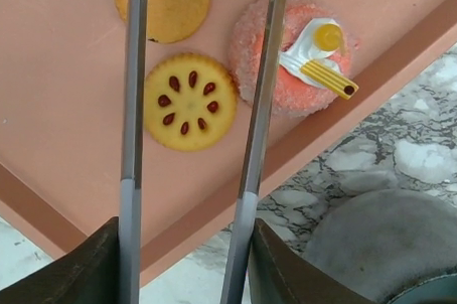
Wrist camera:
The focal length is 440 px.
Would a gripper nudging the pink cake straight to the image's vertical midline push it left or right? left
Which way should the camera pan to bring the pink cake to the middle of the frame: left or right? right
